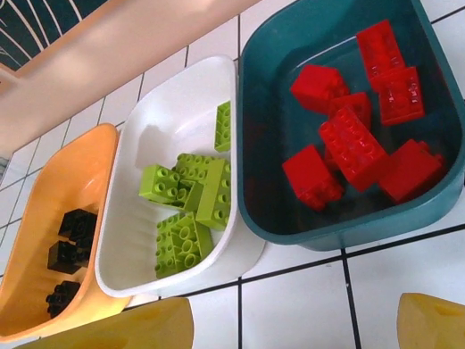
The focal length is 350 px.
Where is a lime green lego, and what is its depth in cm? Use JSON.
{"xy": [223, 112], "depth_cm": 40.9}
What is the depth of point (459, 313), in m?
0.076
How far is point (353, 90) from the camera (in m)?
0.337
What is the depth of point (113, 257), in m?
0.336
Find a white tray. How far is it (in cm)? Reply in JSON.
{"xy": [171, 123], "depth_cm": 44.3}
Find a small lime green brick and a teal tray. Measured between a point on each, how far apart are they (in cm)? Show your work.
Small lime green brick: pixel (159, 181), depth ≈ 35.4 cm
Teal tray: pixel (314, 31), depth ≈ 36.0 cm
Gap in the image plane ≈ 22.0 cm
Depth gap = 36.0 − 35.4 = 0.6 cm
Distance = √(gap in the image plane² + depth gap²) = √(22.0² + 0.6²) = 22.0 cm
